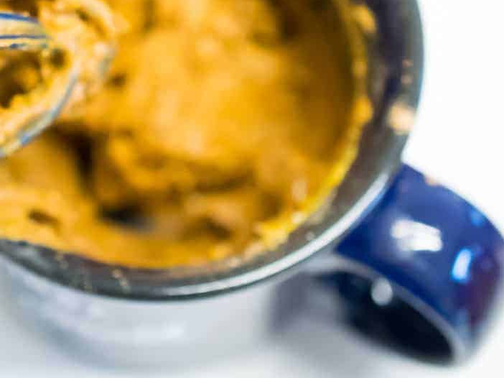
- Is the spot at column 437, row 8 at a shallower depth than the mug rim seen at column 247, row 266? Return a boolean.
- False
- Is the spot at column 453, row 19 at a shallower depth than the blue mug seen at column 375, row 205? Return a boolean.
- False
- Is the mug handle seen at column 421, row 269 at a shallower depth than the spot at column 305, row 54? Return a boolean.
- True
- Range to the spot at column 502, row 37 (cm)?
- 31.8 centimetres.
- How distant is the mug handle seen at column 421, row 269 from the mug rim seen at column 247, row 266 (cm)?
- 3.4 centimetres.
